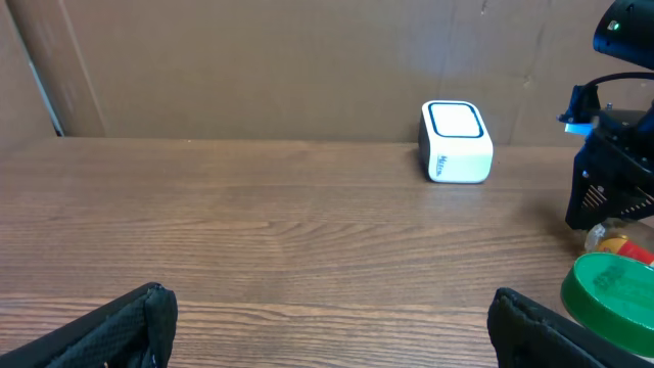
1. Tearing strips off a print of this image starting at its top, which of the white barcode scanner or the green screw lid is torn away first?
1. the green screw lid 2. the white barcode scanner
2
2. Sorting by position in the frame with the lowest in the image listed first, which of the green screw lid or the white barcode scanner comes first?
1. the white barcode scanner 2. the green screw lid
2
3. If a sensor reports each object's distance from the lens in meters, which reading would be higher, the white barcode scanner or the green screw lid?
1. the white barcode scanner 2. the green screw lid
1
4. Suppose the picture is shown in a mirror. Does the green screw lid then appear on the left?
1. yes 2. no
1
5. One statement says the white barcode scanner is right of the image centre; another says it is left. Which should be accepted, the first or the second?
1. the second 2. the first
2
6. If a background remover erased everything farther away than the nearer of the green screw lid and the white barcode scanner, would the green screw lid survive?
1. yes 2. no
1
